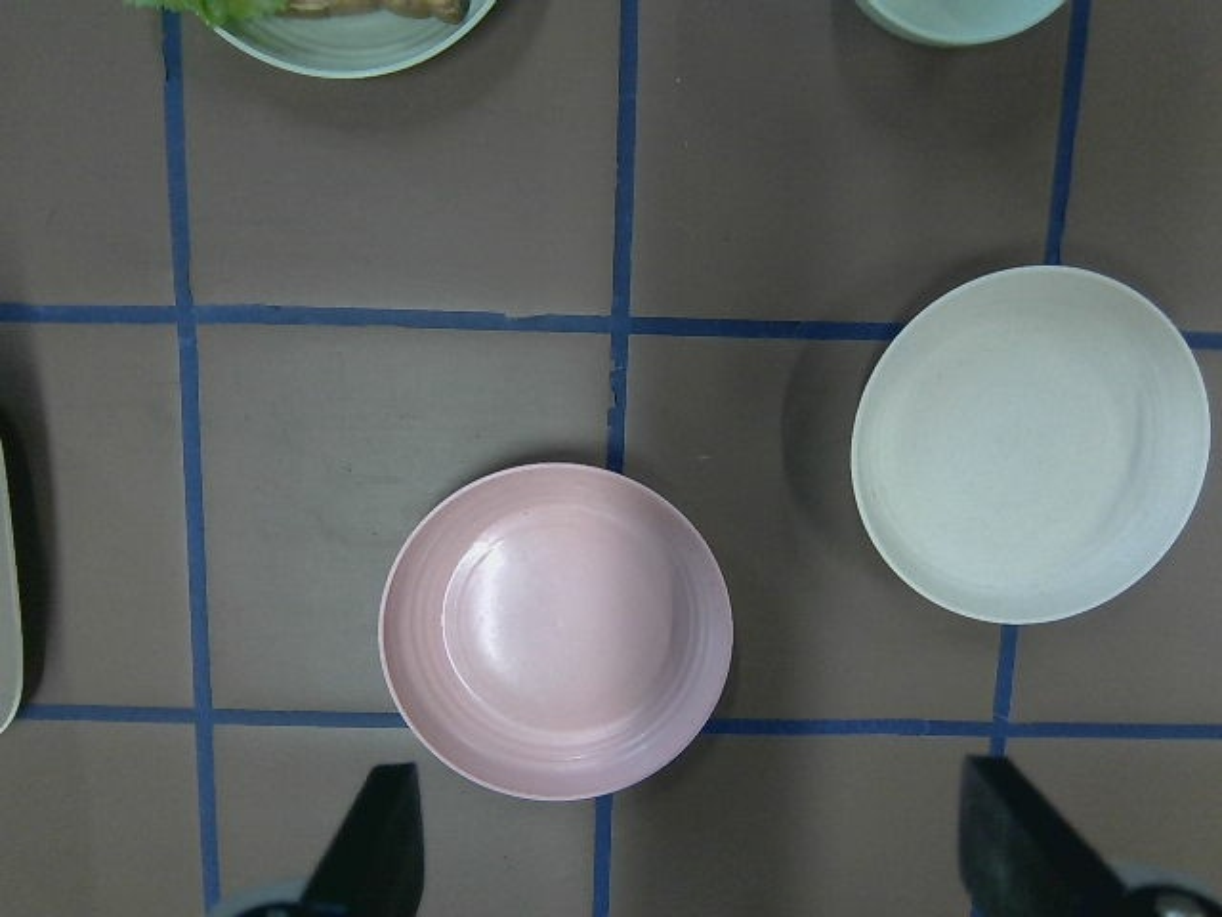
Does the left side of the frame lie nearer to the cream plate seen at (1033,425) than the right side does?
No
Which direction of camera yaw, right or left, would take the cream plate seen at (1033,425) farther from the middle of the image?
Left
